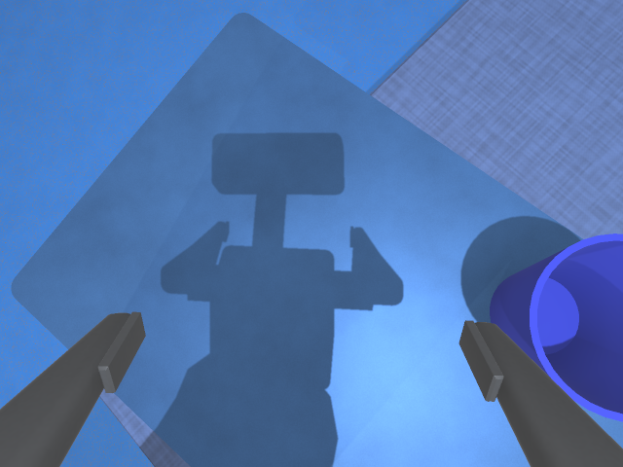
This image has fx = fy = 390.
Q1. In gripper-forward terms, how far away is the point at x=161, y=150 from the tips?
A1. 20.7 cm

Q2. In gripper-forward terms, how far away is the cup at x=571, y=320 from the tips?
A2. 11.7 cm

Q3. In gripper-forward terms, how far away is the point at x=453, y=212 from the tips?
A3. 16.4 cm

Q4. In gripper-forward terms, how far away is the point at x=483, y=137 from the tips?
A4. 19.3 cm

Q5. Which way is the cup at x=571, y=320, left or right of the gripper jaws?
A5. Right

